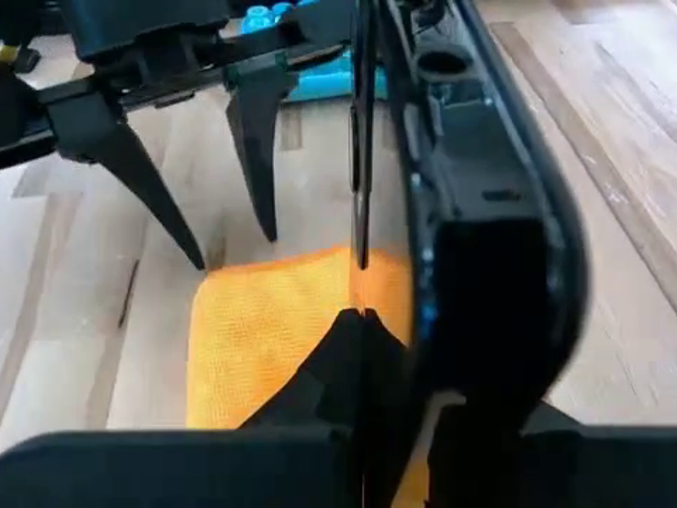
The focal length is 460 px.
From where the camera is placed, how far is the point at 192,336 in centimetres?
19.3

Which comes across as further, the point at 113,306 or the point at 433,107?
the point at 113,306

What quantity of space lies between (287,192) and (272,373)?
0.385 ft

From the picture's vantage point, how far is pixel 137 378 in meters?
0.20

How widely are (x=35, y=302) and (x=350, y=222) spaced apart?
0.531 feet

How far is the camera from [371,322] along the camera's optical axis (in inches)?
3.68

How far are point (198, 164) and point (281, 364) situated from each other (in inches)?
6.10

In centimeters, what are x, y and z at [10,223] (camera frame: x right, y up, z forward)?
(-18.6, 1.7, 25.7)

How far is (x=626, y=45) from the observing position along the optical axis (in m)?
0.34

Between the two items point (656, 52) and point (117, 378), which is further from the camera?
point (656, 52)

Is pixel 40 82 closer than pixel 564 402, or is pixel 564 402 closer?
pixel 564 402

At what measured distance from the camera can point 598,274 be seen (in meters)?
0.22

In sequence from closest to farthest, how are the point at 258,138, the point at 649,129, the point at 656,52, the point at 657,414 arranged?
the point at 657,414, the point at 258,138, the point at 649,129, the point at 656,52

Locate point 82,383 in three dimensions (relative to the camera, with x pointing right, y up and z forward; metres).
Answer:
(-0.110, -0.056, 0.195)

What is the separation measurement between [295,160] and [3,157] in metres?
0.15

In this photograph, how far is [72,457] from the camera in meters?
0.03

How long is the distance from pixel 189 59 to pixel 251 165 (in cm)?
5.3

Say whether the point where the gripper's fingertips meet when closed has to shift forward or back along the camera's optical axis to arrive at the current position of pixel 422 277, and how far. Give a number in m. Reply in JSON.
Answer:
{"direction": "back", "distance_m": 0.065}

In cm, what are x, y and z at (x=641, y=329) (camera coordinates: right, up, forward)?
(13.5, -3.4, 20.0)

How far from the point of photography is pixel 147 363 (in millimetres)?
200

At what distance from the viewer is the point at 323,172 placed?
27.1 cm

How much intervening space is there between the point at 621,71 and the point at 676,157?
93mm

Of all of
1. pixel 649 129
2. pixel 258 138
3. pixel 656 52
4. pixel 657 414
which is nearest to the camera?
pixel 657 414

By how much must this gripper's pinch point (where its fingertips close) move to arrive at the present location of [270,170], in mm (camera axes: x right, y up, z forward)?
(-45, 60, 116)

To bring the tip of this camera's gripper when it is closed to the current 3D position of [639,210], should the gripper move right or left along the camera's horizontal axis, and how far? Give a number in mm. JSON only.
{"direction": "right", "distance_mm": 151}

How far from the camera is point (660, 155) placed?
0.27 m

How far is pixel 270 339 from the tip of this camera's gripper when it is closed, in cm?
8.8
